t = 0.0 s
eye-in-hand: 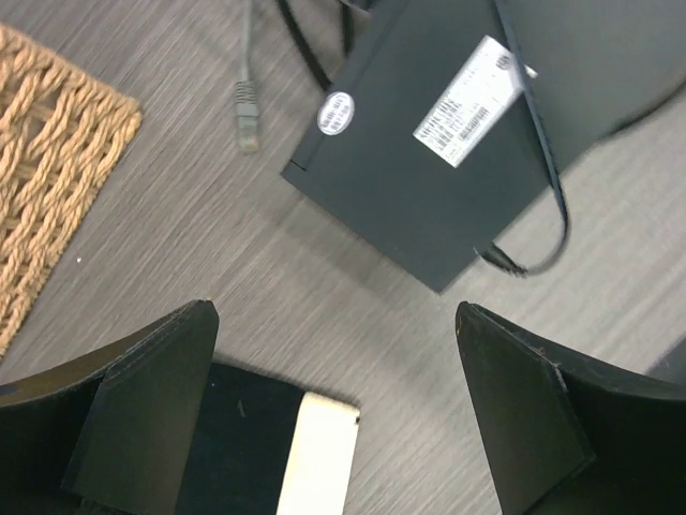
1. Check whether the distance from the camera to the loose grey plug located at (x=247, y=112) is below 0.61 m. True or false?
True
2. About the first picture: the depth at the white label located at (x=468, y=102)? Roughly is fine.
0.17 m
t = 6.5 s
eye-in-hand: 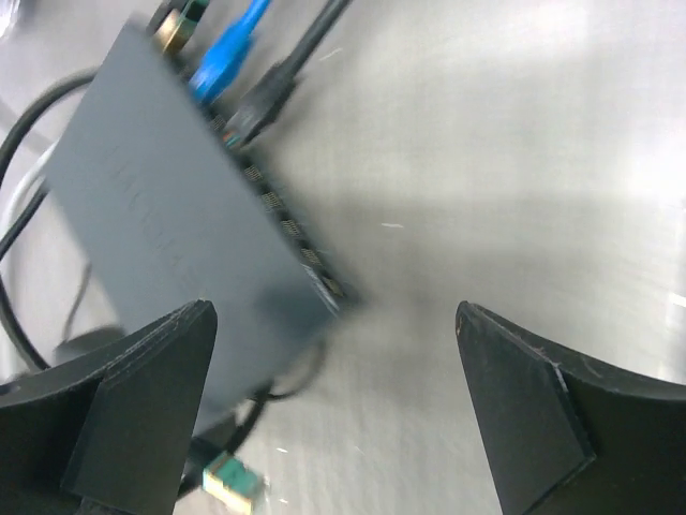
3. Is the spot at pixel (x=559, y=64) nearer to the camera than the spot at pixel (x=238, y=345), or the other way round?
The spot at pixel (x=559, y=64)
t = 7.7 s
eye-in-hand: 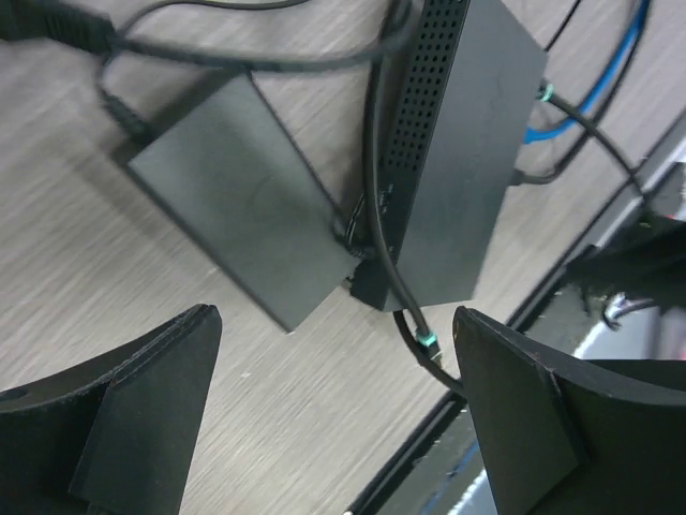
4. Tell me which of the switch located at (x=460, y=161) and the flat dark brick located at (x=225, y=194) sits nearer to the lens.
The flat dark brick
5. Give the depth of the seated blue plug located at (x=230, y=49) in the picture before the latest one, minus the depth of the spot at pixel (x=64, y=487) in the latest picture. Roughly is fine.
0.11 m
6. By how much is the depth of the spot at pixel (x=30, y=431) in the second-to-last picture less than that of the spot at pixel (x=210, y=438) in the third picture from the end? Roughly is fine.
0.21 m
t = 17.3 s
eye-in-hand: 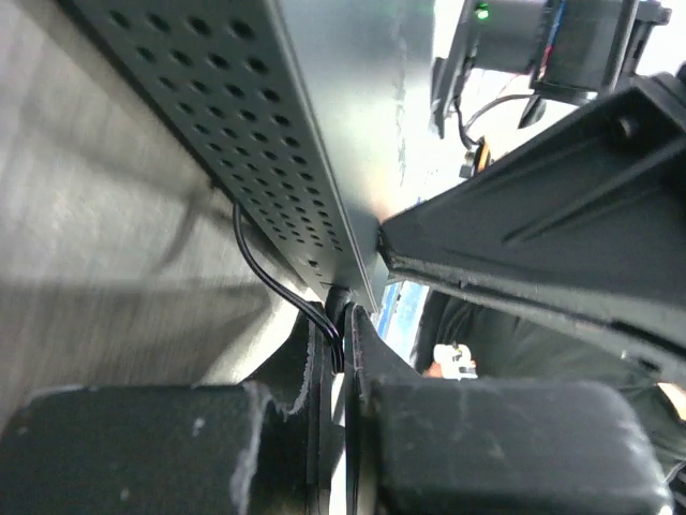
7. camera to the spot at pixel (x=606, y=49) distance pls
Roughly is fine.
0.33 m
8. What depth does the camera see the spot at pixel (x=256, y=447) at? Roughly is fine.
0.03 m
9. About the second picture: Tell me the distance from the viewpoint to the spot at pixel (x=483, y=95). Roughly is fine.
0.16 m
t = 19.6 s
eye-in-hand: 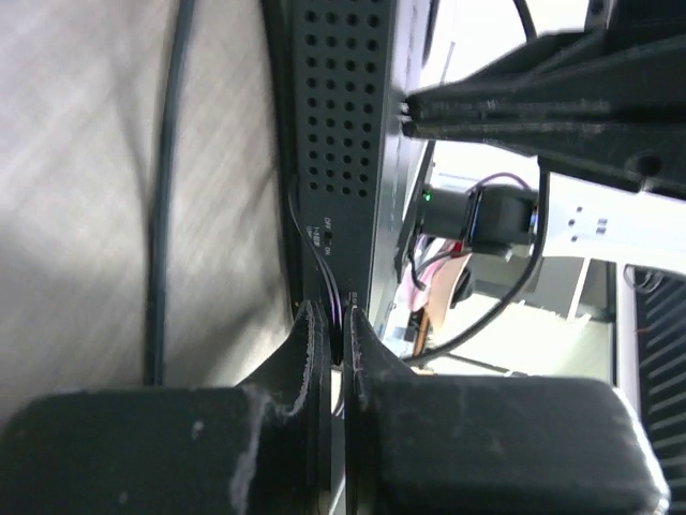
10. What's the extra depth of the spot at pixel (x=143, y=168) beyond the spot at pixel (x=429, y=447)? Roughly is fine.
0.05 m
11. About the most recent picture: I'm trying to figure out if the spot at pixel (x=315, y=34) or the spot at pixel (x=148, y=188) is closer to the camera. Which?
The spot at pixel (x=148, y=188)
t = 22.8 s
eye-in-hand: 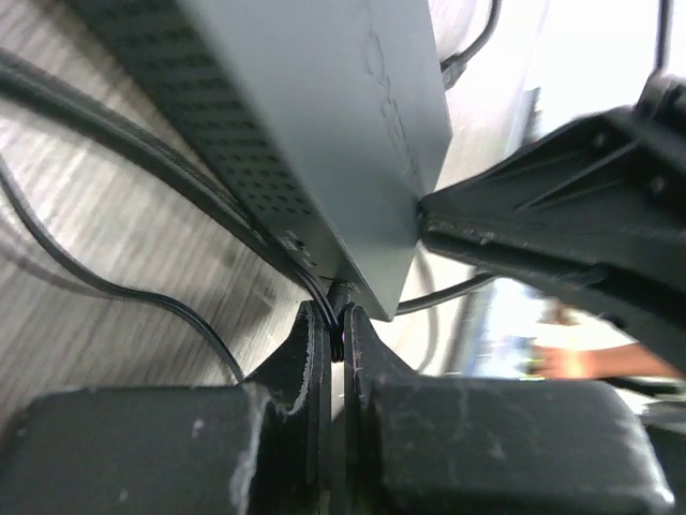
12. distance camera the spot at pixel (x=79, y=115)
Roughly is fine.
0.08 m
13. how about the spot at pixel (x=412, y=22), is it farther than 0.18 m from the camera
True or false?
False
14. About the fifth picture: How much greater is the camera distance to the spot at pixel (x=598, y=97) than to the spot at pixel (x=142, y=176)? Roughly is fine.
0.05 m
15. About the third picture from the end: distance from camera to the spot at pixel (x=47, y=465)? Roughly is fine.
0.03 m
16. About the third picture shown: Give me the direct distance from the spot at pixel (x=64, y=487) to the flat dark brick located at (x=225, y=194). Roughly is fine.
0.12 m
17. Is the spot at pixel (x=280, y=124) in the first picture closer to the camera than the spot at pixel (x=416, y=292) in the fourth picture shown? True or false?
True
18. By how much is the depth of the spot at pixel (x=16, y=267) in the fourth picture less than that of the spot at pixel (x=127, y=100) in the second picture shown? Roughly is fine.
0.13 m
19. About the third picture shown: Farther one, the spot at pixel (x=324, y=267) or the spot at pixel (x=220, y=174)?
The spot at pixel (x=324, y=267)
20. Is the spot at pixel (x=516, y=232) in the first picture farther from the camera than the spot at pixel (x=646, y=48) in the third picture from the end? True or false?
False
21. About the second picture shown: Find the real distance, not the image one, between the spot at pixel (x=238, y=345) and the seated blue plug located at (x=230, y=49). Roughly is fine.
0.13 m
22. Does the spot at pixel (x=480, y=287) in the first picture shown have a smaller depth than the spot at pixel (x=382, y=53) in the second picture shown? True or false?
False
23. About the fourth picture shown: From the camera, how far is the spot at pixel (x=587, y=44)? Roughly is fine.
0.34 m
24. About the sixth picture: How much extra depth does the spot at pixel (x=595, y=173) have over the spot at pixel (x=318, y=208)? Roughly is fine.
0.04 m
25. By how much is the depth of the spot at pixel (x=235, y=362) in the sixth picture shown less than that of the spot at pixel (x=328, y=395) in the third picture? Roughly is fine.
0.15 m
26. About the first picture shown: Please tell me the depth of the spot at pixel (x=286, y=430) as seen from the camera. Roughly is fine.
0.26 m
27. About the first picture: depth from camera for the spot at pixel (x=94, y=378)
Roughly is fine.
0.08 m
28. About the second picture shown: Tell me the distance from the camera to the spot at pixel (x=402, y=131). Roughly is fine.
0.17 m
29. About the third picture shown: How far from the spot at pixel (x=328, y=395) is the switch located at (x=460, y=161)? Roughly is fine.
0.17 m
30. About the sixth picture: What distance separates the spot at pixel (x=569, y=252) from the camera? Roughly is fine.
0.15 m
